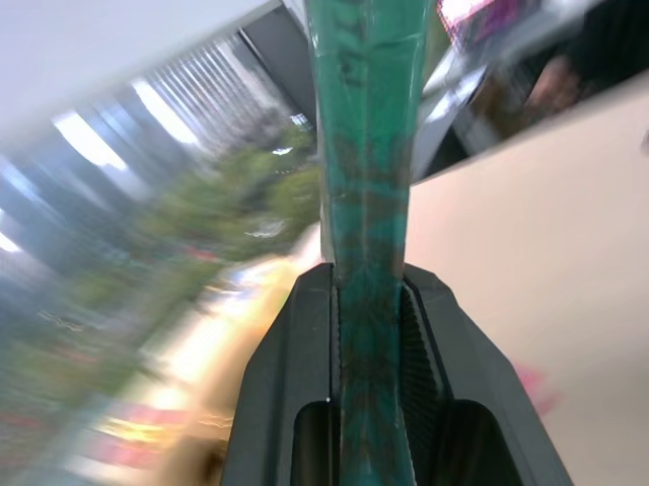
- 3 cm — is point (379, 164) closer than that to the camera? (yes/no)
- no
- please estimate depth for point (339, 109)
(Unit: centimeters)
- about 7.0 cm
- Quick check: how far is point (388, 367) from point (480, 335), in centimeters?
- about 2.2 cm
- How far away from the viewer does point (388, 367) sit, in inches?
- about 3.2 in
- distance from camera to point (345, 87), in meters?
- about 0.068 m
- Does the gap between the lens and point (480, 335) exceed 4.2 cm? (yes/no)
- yes
